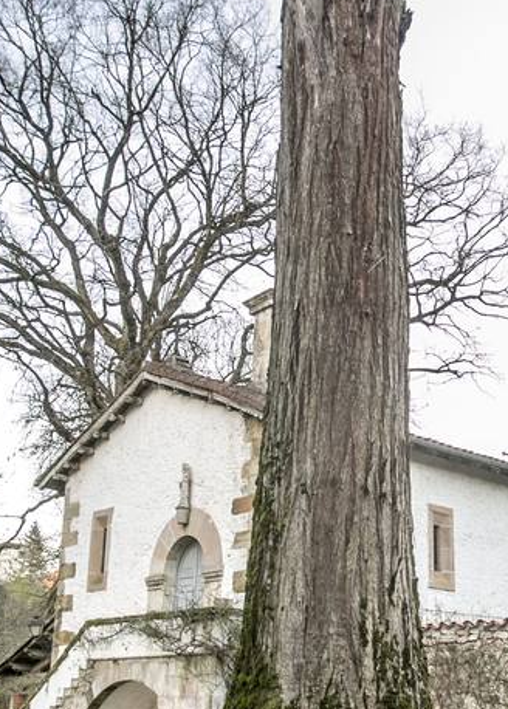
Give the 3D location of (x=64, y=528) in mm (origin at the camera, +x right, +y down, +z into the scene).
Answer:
(-3472, 3198, 18376)

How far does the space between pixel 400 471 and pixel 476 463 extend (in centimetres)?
1088

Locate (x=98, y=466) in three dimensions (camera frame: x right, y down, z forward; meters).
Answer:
(-2.78, 2.01, 17.96)

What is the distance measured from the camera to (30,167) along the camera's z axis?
72.3 feet

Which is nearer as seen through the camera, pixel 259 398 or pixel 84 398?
pixel 259 398

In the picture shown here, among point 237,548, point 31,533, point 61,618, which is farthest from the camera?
point 31,533

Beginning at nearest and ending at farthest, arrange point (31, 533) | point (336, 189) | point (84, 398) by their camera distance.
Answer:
1. point (336, 189)
2. point (84, 398)
3. point (31, 533)

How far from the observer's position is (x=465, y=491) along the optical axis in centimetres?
1700

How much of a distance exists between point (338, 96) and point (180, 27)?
16851 mm

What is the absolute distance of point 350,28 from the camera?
7.07 meters

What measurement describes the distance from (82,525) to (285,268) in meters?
12.2

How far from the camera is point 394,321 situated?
21.7 feet

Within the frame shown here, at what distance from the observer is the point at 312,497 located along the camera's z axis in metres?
6.12

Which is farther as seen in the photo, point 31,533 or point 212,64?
point 31,533

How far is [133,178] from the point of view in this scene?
2312cm

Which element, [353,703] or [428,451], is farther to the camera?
[428,451]

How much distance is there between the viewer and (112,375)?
2157 cm

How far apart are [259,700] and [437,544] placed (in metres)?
11.0

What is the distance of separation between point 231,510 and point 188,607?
1567 millimetres

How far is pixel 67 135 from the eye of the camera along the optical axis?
880 inches

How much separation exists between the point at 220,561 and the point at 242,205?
400 inches

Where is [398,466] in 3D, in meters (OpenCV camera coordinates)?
(0.92, 0.71, 6.34)

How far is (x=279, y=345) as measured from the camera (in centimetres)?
662
